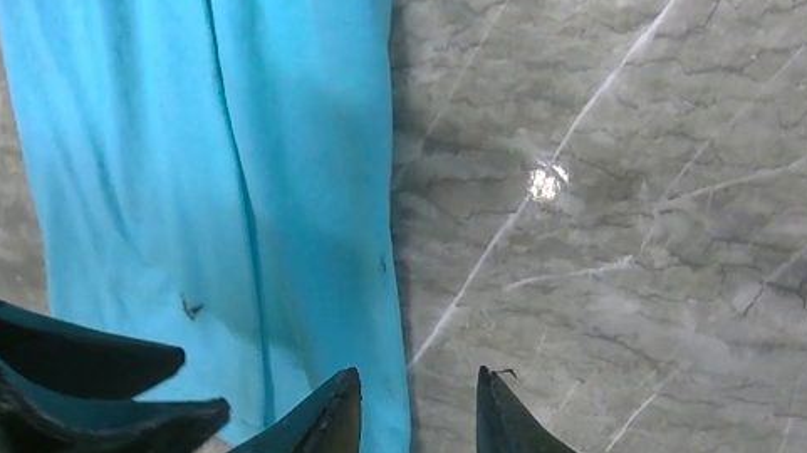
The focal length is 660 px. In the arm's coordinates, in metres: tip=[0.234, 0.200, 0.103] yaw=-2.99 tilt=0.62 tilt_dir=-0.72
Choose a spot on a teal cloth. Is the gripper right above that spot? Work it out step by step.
Teal cloth: pixel (197, 49)
Going straight down, the gripper lands at: (539, 261)
Gap right in the picture ~ -0.128 m
Gap up in the picture ~ 0.066 m
Picture right, in the arm's axes = (cos(yaw), sin(yaw)) = (cos(-2.99), sin(-2.99)) = (-0.989, -0.151)
Picture up, in the arm's axes = (-sin(yaw), cos(yaw)) = (0.151, -0.989)
Move = gap right * picture right + gap up * picture up = -0.128 * (-0.989, -0.151) + 0.066 * (0.151, -0.989) = (0.137, -0.046) m
Target = tip + move = (0.234, 0.200) + (0.137, -0.046) = (0.371, 0.154) m
Length of the move = sqrt(0.137**2 + (-0.046)**2) = 0.145 m
Lined up (within 0.02 m)? 0.145 >= 0.02, so no
